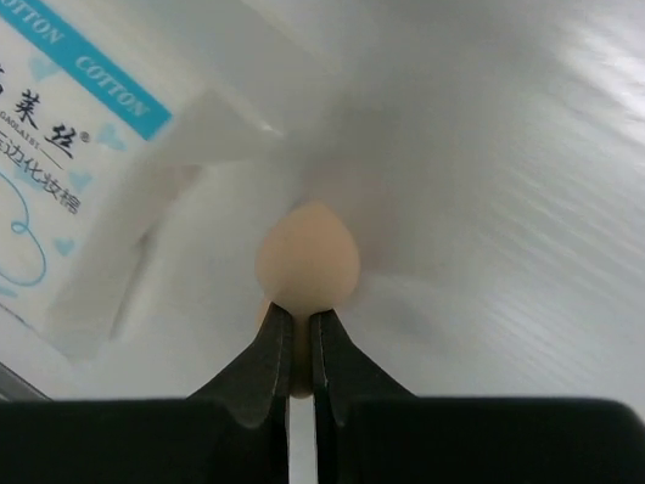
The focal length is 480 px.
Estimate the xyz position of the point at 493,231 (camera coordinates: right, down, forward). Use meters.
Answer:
(0.051, -0.003, 0.143)

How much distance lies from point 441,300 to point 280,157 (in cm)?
7.0

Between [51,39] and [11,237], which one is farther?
[11,237]

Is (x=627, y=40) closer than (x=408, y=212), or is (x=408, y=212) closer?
(x=627, y=40)

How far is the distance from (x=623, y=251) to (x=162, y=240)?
15.4 cm

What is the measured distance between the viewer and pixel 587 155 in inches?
5.01

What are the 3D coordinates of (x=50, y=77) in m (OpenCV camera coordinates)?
(-0.070, -0.043, 0.121)

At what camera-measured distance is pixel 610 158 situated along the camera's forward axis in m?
0.126

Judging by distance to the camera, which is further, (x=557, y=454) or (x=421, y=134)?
(x=421, y=134)

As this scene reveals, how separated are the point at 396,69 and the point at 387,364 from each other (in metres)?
0.102

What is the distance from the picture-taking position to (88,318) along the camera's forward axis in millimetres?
178

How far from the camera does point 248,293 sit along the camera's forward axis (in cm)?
18.2

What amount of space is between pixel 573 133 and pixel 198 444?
0.405 feet

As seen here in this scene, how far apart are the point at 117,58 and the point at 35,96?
2.4cm

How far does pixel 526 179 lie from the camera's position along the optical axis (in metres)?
0.135

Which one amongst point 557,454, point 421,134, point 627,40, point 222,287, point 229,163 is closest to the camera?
point 557,454

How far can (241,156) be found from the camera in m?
0.149

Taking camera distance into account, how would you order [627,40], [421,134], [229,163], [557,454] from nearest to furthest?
1. [557,454]
2. [627,40]
3. [421,134]
4. [229,163]

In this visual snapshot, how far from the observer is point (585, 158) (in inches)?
5.03

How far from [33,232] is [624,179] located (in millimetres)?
169

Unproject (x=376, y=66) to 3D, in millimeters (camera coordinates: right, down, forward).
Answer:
(15, -49, 134)

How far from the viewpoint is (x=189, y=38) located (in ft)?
0.483

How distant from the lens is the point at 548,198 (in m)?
0.135
